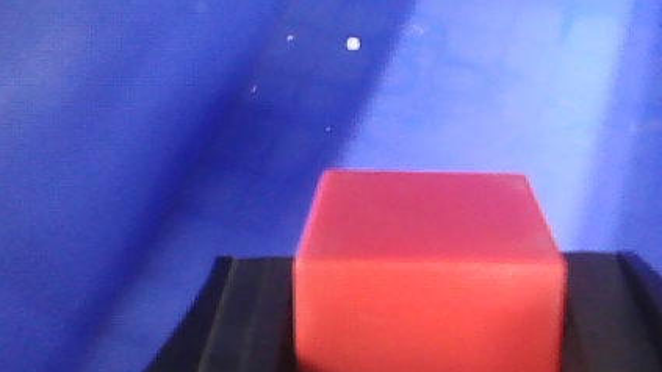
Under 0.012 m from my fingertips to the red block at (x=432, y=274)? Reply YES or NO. NO
